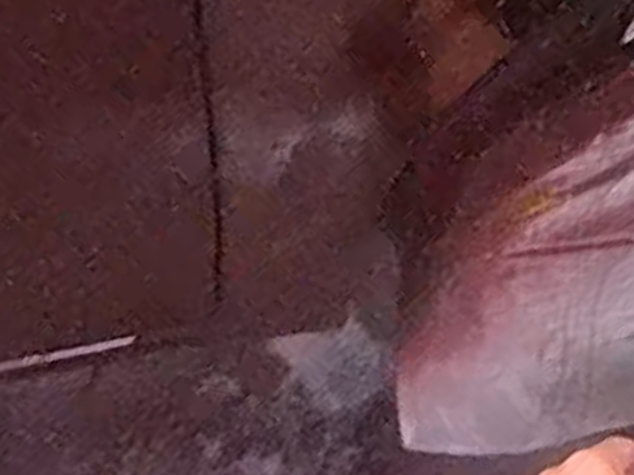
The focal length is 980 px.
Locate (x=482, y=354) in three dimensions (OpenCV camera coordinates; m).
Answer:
(0.128, 0.091, 0.744)

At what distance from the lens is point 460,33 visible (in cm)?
56.8

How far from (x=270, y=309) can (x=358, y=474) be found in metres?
0.258

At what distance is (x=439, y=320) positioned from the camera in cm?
71.7

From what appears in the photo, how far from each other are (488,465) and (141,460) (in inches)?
13.39

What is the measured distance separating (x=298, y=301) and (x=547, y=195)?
0.227 meters

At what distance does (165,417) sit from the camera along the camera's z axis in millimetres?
1000

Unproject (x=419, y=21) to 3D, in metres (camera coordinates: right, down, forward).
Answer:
(0.061, -0.125, 0.575)

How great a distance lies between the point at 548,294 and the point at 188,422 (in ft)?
1.492

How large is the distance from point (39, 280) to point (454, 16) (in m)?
0.630

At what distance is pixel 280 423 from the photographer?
0.992 metres

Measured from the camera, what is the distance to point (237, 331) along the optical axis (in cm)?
105.2

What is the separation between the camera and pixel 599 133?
558 mm

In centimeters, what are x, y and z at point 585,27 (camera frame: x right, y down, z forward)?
(14.8, -11.6, 53.3)

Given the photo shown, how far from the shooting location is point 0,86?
1017 millimetres

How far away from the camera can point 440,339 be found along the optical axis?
0.733 metres

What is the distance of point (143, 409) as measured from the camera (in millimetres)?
1001

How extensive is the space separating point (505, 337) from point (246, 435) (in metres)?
0.363
